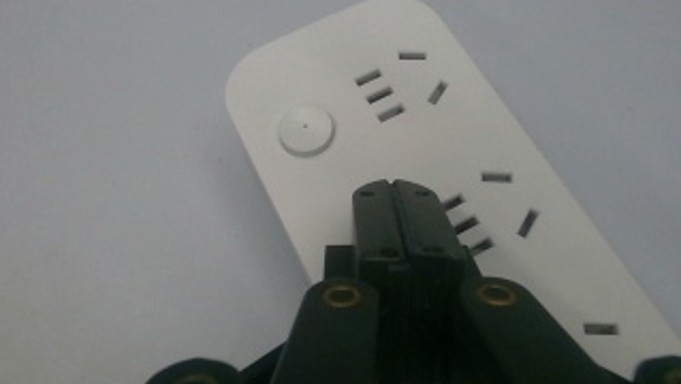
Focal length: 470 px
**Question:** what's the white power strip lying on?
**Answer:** a plain pale surface

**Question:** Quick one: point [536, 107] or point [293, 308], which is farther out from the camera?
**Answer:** Point [536, 107]

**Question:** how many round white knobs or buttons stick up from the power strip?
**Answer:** just one

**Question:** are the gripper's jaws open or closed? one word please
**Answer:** closed

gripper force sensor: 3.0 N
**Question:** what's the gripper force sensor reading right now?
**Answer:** 3.0 N

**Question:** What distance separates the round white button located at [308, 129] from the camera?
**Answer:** About 12.1 cm

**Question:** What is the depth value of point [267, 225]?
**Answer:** About 14.6 cm

